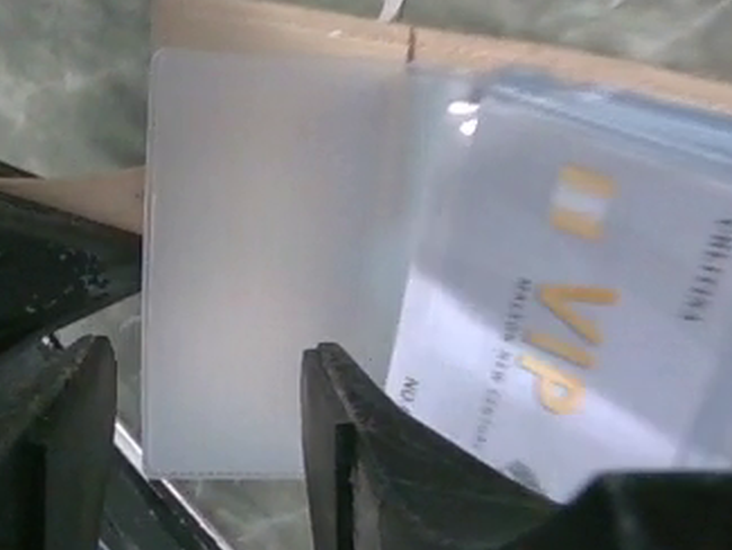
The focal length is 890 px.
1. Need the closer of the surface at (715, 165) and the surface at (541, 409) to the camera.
The surface at (715, 165)
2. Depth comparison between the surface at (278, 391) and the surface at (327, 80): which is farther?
The surface at (278, 391)
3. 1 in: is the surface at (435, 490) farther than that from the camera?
Yes
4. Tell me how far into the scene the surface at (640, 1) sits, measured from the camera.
5.9 in
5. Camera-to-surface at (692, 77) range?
5.8 in
